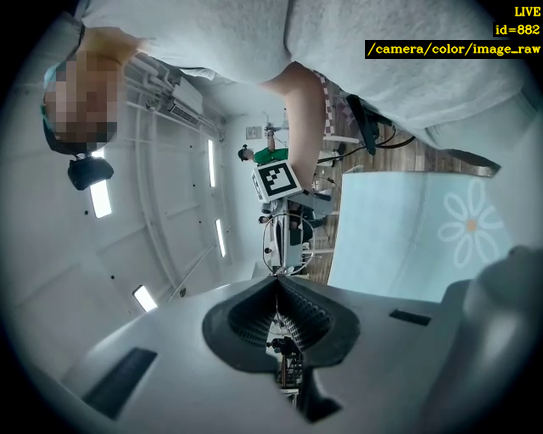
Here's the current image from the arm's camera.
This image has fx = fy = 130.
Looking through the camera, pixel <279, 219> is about 0.24 metres away.
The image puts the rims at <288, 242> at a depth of 0.21 metres.
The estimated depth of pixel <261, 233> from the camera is 5.02 metres.
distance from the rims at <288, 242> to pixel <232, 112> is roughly 5.38 metres
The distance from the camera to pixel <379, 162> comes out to 1.14 metres.
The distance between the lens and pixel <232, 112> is 3.75 metres.
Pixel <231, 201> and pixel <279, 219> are 4.88 metres apart.
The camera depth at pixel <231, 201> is 4.80 metres.
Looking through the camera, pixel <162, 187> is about 2.35 metres away.
